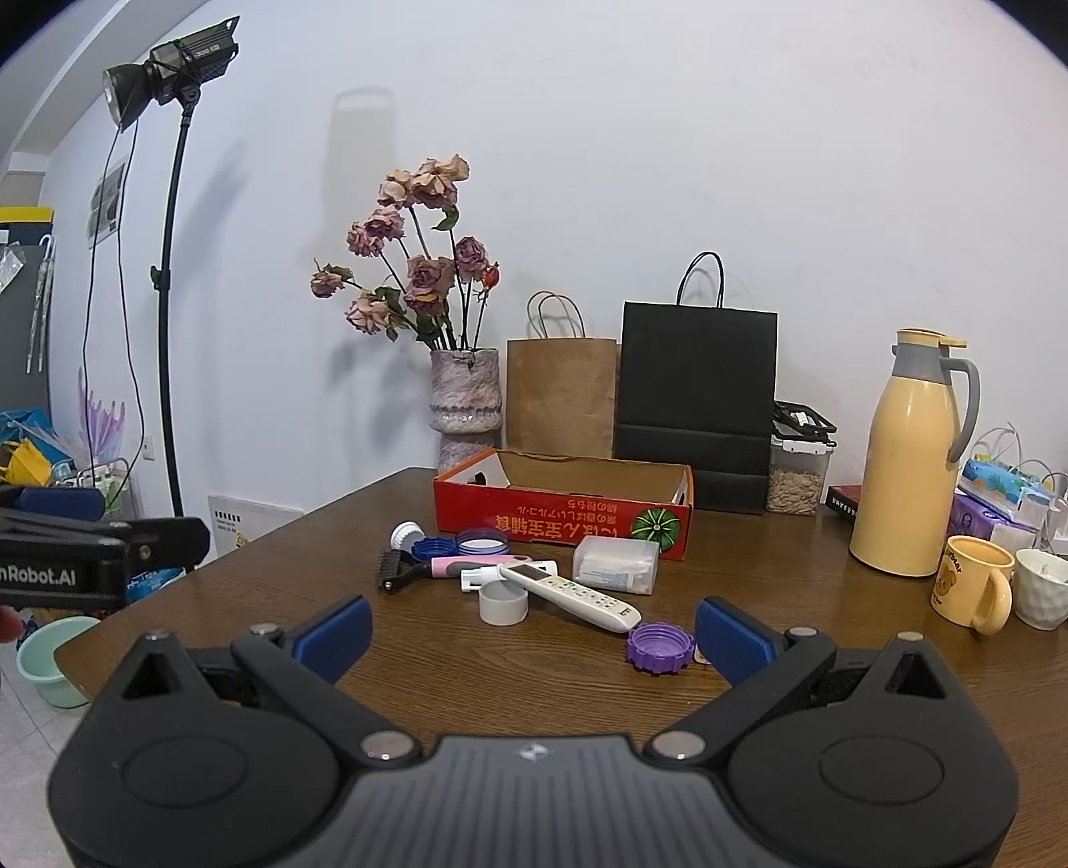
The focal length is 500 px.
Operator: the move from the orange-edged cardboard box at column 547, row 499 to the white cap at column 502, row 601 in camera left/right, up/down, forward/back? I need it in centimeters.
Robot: left: 4.4cm / down: 8.6cm / back: 17.2cm
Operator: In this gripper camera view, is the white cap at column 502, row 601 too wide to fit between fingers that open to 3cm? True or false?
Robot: true
